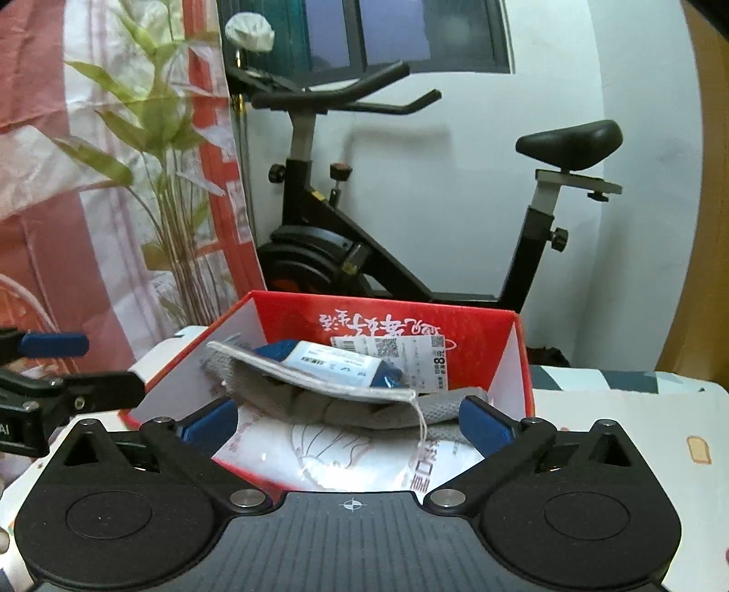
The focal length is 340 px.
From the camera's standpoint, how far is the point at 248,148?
3.552ft

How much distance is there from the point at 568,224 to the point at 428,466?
922 millimetres

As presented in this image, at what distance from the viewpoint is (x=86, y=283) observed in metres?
0.41

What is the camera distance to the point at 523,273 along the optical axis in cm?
70.1

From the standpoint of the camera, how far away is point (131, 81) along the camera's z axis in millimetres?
384

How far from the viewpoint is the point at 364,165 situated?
1002 mm

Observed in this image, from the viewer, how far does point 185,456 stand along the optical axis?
0.216 ft

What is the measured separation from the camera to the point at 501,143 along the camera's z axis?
80.6cm

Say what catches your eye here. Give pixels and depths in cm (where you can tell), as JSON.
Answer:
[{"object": "red cardboard box", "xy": [517, 359], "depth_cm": 26.2}, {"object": "black exercise bike", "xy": [346, 255], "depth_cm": 83.7}, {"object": "grey knitted cloth", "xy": [359, 405]}, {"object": "blue-and-white packet", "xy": [335, 364], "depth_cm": 33.8}, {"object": "white barcode label", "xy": [401, 353], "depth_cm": 36.9}, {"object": "leafy plant", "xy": [150, 150], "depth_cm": 47.3}]

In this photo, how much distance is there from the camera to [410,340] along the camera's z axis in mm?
358

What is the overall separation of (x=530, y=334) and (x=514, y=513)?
1.18 m

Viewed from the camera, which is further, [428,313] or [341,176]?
[341,176]

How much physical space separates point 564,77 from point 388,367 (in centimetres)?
95.6

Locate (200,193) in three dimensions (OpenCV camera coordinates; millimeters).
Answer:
(-302, -253, 608)

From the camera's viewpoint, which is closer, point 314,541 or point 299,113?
point 314,541

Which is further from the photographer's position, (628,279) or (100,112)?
(628,279)

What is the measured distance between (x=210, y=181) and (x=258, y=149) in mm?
548

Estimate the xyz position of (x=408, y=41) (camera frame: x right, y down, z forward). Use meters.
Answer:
(0.196, -0.926, 0.842)
